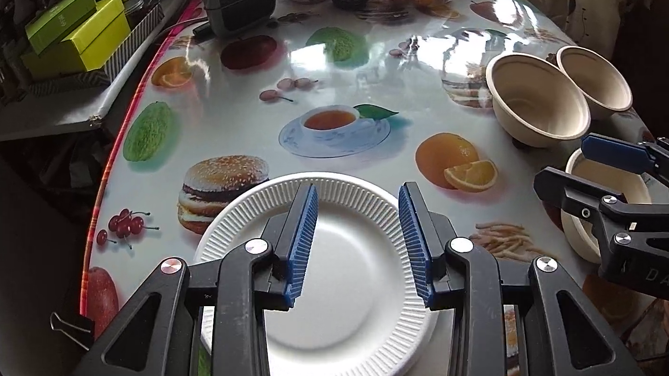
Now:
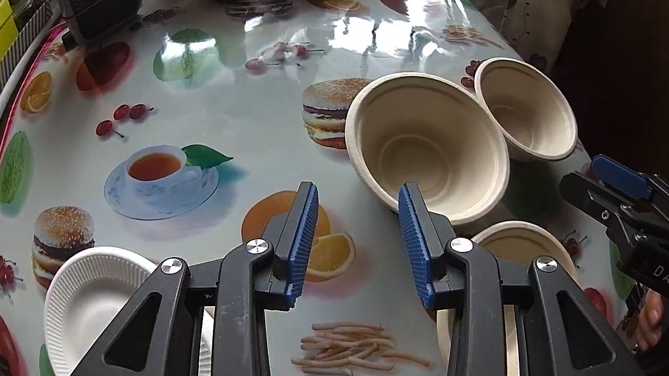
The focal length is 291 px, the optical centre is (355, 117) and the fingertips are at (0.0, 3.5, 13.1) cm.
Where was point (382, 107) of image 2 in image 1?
[501, 77]
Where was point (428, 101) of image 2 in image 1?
[530, 73]
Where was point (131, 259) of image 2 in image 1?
[340, 179]
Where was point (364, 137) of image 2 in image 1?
[495, 93]
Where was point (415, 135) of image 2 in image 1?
[522, 99]
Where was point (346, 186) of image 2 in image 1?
[484, 129]
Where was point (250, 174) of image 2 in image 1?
[414, 123]
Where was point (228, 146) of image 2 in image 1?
[392, 105]
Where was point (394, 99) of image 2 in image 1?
[508, 71]
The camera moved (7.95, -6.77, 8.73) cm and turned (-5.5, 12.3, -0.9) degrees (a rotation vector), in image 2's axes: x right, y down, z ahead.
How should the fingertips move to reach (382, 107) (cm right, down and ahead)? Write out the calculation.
Same point in image 1: (501, 77)
Lens distortion: too large to triangulate
Depth by eye ≈ 23.4 cm
Right of the camera = (x - centre x) · depth / focal length = (382 - 355) · 23.4 / 291 = 2.2 cm
Down from the camera = (y - centre y) · depth / focal length = (107 - 117) · 23.4 / 291 = -0.8 cm
From the fingertips = (right, down, depth) - fingertips = (2.2, -0.8, 23.4) - (0.0, 3.5, 13.1) = (2.2, -4.3, 10.3) cm
Between the fingers? no
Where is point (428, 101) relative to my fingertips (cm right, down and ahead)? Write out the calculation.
Same point in image 1: (530, 73)
Lens distortion: too large to triangulate
Depth by eye ≈ 24.9 cm
Right of the camera ≈ 6.4 cm
Down from the camera ≈ -1.4 cm
From the fingertips = (right, down, depth) - fingertips = (6.4, -1.4, 24.9) - (0.0, 3.5, 13.1) = (6.4, -4.9, 11.8) cm
Between the fingers? no
